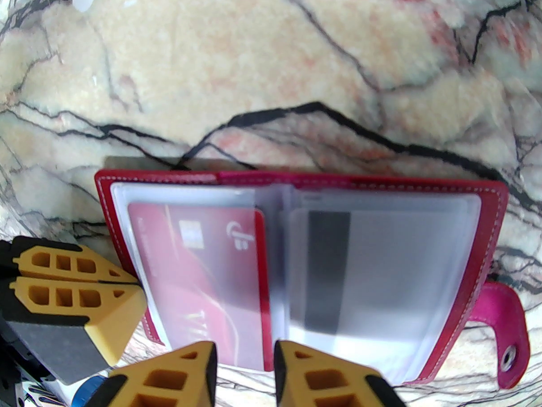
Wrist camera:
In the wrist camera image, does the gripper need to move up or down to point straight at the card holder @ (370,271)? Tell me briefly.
In the picture, up.
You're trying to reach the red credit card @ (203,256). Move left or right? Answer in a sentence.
Pretty sure it's left.
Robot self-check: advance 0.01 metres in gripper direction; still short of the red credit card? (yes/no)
yes
